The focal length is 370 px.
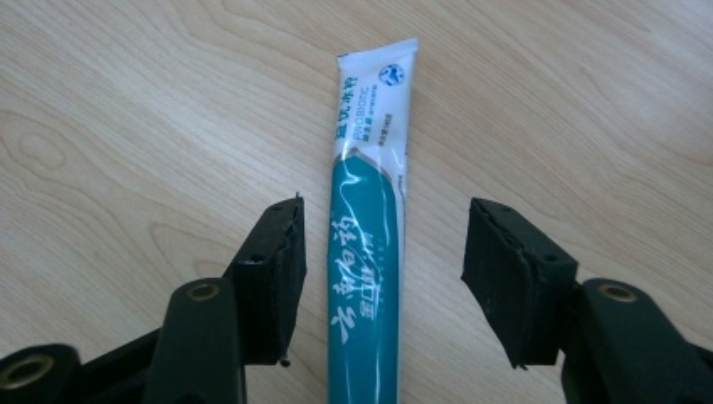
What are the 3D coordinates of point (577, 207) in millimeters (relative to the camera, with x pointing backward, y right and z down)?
(-205, 125, 3)

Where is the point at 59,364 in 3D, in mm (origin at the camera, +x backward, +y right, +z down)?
(-55, -45, 24)

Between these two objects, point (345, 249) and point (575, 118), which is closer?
point (345, 249)

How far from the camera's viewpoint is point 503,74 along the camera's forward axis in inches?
8.68

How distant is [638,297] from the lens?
0.065 meters

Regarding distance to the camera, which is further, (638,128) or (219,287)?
(638,128)

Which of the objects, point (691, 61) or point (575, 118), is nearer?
point (575, 118)

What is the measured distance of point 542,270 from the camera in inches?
2.72

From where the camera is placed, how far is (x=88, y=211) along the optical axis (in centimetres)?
17.4

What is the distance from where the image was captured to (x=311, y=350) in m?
0.171

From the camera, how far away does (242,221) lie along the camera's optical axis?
0.181 m

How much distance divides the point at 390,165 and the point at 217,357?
0.142 meters

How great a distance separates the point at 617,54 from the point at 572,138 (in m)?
0.074

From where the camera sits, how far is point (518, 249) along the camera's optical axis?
7.7 cm

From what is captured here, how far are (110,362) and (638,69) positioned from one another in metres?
0.304

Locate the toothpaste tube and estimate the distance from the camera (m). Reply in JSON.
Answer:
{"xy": [367, 228], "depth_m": 0.164}

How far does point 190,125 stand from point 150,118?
2.1cm

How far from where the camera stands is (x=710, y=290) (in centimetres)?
20.3
